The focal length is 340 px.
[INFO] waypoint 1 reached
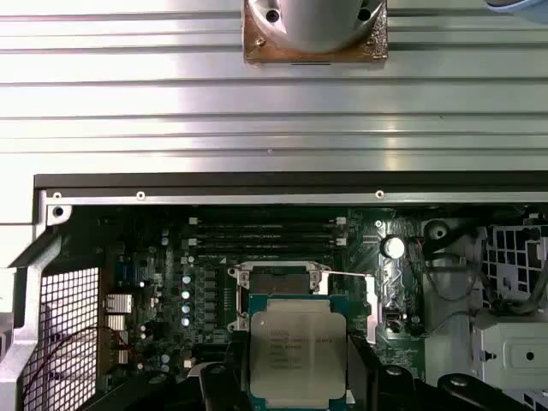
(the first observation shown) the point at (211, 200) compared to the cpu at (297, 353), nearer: The cpu at (297, 353).
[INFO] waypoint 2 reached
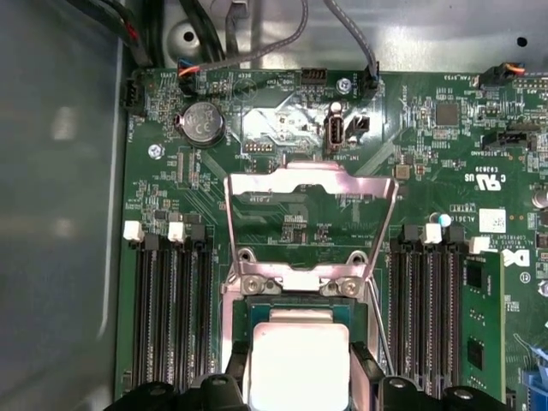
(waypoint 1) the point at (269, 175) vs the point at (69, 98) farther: The point at (69, 98).
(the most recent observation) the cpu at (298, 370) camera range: 149 mm.
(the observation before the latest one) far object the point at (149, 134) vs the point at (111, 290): The point at (149, 134).
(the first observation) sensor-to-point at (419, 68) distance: 370 mm.
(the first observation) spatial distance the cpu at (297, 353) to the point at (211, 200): 94 mm.
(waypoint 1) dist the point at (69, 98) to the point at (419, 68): 391 mm.
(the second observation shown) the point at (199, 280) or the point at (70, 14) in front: The point at (70, 14).
